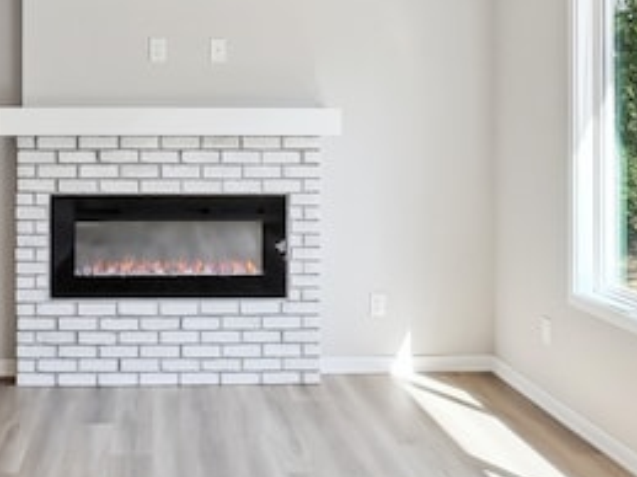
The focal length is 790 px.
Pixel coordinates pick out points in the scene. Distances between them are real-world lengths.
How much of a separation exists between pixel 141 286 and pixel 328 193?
111cm

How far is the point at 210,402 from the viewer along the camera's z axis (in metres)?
3.82

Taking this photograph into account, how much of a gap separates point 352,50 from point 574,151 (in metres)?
1.25

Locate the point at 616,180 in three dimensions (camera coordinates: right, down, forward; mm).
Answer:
(1234, -263, 3646)

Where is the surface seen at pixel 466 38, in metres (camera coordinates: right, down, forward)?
(0.78, -1.10, 4.42)

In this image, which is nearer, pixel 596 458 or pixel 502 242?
pixel 596 458

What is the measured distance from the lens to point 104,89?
3.90 metres

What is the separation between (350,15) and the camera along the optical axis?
4.27 metres

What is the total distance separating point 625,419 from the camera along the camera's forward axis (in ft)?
11.2

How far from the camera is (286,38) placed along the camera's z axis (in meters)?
4.08

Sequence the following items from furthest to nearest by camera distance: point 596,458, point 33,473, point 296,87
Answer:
point 296,87 → point 596,458 → point 33,473

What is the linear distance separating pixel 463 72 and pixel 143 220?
6.23ft

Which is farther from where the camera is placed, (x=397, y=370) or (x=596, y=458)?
(x=397, y=370)

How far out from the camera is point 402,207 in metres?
4.43

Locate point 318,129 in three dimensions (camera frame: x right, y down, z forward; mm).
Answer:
(-13, -557, 4014)

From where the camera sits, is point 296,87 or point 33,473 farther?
point 296,87

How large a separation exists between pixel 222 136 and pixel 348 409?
1442 millimetres

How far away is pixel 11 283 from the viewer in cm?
400

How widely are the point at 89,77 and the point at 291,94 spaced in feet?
3.44

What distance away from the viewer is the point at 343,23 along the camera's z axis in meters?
4.26

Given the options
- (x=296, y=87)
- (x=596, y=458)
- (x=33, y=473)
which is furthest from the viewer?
(x=296, y=87)

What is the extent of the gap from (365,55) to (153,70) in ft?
3.78

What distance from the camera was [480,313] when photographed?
4.58 m
